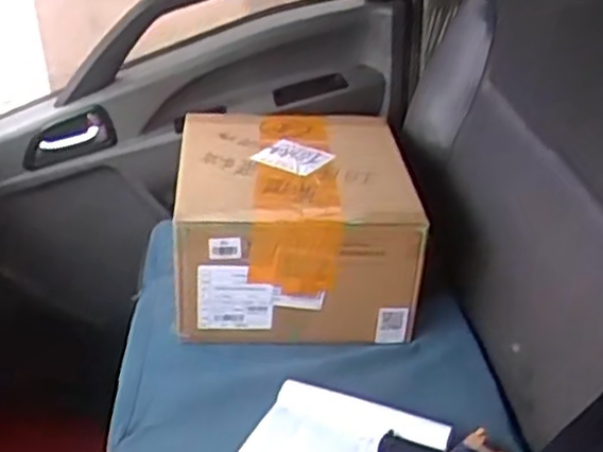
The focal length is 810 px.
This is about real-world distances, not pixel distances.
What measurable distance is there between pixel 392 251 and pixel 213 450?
333mm

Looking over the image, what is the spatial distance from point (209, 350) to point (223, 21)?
0.569m

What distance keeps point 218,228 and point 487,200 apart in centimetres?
35.8

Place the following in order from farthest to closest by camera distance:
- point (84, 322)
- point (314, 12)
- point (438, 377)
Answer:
1. point (84, 322)
2. point (314, 12)
3. point (438, 377)

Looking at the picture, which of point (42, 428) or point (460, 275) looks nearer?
point (460, 275)

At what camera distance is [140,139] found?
136.9cm

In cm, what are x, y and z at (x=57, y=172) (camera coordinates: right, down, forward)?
(-41.1, -9.0, 136.6)

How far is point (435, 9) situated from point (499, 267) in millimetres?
493

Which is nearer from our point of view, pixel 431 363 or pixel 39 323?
pixel 431 363

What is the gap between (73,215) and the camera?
1418 mm

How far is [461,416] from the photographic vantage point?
0.984 meters

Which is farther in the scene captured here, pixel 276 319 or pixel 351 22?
pixel 351 22

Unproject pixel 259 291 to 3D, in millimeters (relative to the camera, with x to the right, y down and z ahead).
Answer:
(-55, 85, 1062)

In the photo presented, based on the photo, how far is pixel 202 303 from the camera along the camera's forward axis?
1.060 metres

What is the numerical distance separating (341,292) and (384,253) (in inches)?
3.19

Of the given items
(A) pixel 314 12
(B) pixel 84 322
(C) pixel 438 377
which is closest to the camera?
(C) pixel 438 377

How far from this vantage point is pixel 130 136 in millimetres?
1361

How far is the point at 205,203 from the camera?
3.403 ft

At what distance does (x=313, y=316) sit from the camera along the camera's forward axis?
109.1 cm

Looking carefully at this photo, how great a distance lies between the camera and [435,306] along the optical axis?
1.099m

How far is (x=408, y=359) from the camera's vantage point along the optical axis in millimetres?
1070

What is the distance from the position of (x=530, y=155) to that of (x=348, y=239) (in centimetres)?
26.0

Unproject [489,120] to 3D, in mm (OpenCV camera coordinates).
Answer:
(259, -145, 1118)
